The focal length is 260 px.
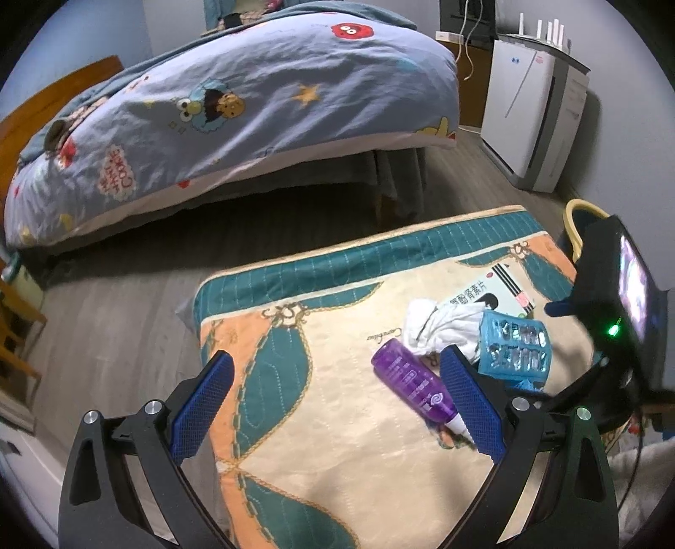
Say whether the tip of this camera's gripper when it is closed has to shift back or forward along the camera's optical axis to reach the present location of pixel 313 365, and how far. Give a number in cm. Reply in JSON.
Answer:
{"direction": "forward", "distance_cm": 10.8}

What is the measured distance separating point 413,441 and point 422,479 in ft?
0.127

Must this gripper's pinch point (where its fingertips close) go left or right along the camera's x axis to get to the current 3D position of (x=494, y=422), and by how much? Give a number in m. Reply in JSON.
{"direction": "right", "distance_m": 0.048}

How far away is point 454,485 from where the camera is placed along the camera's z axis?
157mm

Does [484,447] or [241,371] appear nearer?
[484,447]

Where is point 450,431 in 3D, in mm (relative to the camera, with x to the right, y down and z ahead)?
(101, 137, 190)

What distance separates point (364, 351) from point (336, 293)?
0.239 feet

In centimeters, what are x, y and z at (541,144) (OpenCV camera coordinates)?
(71.8, -47.6, 61.1)

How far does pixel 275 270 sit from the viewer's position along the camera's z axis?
29.4 cm

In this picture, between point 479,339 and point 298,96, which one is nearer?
point 479,339

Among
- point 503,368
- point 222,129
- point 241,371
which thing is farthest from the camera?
point 222,129

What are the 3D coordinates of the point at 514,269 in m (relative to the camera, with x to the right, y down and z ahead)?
(0.233, -0.013, 0.286)

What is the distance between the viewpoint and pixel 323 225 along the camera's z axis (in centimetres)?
68.8

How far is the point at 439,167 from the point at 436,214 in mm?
298

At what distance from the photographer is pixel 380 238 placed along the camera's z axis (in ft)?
1.052

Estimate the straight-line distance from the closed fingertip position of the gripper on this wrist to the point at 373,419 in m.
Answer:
0.120

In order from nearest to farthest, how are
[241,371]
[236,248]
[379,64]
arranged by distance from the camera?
[241,371] → [379,64] → [236,248]

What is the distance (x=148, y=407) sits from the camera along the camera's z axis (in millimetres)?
61

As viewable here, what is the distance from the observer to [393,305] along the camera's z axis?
272 millimetres

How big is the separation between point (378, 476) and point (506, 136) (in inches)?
44.58

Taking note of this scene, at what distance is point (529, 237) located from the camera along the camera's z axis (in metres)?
0.314

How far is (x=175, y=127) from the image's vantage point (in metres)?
0.400

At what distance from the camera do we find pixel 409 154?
482mm

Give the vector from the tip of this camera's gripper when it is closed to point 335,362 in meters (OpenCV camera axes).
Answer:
(-0.003, 0.045, 0.108)

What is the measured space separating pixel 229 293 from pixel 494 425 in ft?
0.944

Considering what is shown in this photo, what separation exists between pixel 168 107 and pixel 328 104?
34.8 centimetres

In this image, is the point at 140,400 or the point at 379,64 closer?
the point at 379,64
